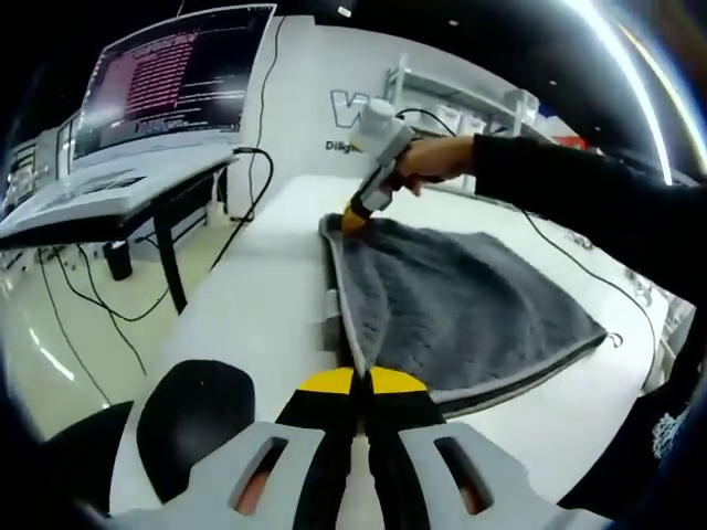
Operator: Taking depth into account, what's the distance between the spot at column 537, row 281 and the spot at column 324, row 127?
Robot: About 103.1 in.
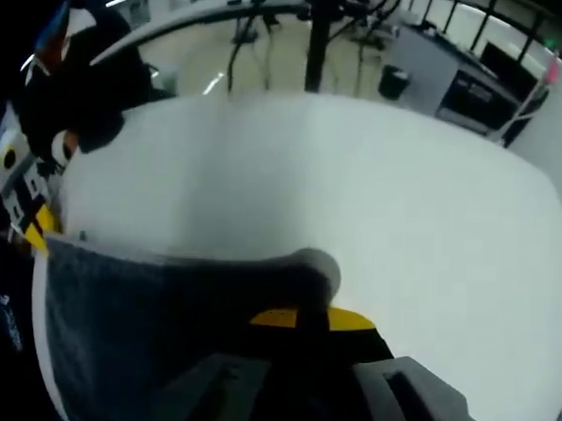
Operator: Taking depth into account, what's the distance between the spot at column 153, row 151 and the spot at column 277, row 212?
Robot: About 6.1 in.
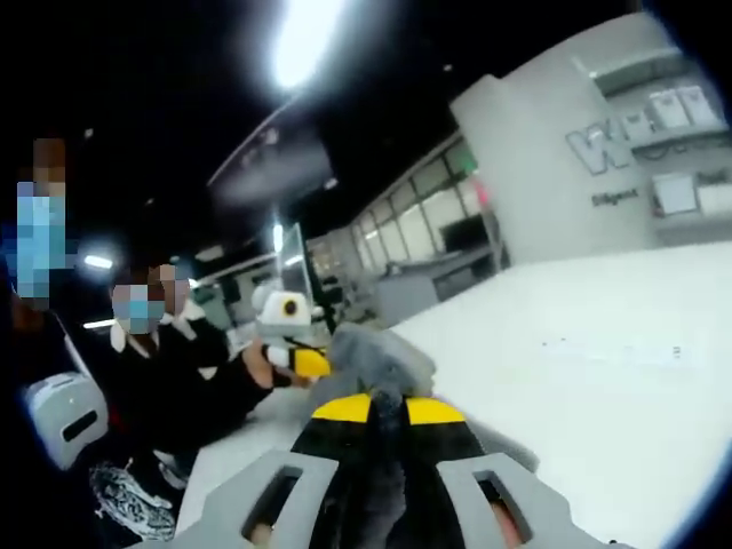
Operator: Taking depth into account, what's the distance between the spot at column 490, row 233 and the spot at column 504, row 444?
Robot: About 103.4 in.
